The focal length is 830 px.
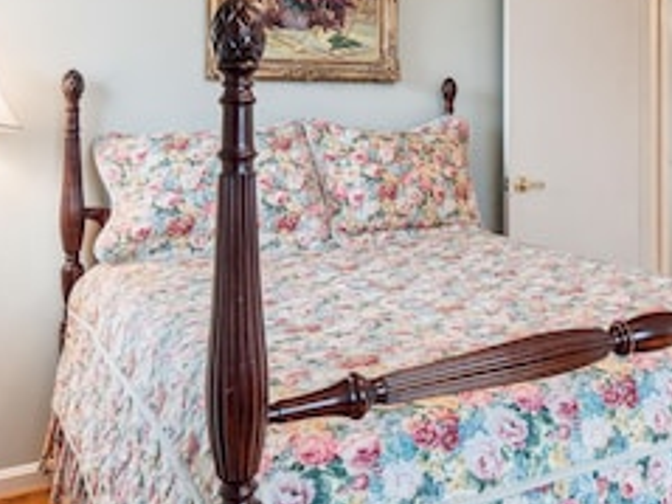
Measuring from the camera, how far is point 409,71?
346 cm

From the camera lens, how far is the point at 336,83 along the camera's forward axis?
3.35 meters

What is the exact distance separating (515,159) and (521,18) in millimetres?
610

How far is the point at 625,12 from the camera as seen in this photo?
3615 millimetres

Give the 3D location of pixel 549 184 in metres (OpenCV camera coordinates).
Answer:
(0.94, -0.29, 3.52)

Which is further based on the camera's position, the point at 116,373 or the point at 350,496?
the point at 116,373

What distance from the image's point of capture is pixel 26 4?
2992 mm

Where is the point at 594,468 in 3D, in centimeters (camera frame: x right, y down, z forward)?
(42, 35, 132)

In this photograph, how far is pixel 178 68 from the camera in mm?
3184

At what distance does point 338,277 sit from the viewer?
2377 mm

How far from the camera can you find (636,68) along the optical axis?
12.1 ft

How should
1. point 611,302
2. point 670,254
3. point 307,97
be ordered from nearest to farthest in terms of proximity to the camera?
point 611,302 < point 307,97 < point 670,254

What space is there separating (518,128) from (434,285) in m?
1.49

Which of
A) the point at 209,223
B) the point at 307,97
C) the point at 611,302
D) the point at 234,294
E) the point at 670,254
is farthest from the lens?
the point at 670,254

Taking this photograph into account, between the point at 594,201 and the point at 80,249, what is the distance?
2.07 meters

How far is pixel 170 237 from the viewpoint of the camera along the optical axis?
9.09ft

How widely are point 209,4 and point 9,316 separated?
124cm

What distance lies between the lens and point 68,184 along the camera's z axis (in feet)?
9.95

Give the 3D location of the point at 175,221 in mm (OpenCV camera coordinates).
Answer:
(-462, -109, 2770)

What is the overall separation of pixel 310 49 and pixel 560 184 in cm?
122

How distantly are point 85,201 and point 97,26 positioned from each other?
23.6 inches

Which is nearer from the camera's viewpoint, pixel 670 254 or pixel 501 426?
pixel 501 426

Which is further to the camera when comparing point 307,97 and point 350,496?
point 307,97
